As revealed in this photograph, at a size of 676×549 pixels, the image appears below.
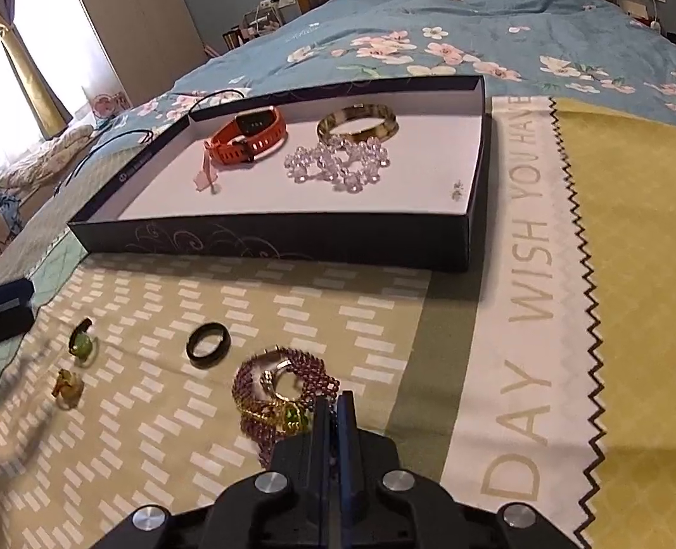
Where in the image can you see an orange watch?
[251,133]

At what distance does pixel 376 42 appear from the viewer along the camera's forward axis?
689 mm

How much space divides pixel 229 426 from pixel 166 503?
41 millimetres

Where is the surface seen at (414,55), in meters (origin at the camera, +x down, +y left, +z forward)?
(-0.394, -0.137, 0.608)

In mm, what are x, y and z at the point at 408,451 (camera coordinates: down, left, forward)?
(58, -24, 117)

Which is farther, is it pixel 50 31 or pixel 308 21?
pixel 50 31

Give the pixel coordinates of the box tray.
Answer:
(467,202)

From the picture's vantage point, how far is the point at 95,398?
0.544 ft

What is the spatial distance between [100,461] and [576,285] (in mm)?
226

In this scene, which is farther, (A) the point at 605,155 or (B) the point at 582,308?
(A) the point at 605,155

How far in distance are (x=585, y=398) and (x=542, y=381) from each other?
1.8cm

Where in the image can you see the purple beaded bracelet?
(286, 392)

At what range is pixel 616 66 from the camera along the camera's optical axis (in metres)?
0.583

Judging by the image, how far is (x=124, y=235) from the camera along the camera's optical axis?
23.8 cm

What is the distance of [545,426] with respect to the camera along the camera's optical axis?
109 mm

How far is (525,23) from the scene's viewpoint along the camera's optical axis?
0.873m

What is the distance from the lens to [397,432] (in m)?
0.123

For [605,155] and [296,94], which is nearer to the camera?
[605,155]

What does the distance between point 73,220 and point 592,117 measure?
41.4 cm

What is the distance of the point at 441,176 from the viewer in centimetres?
22.1
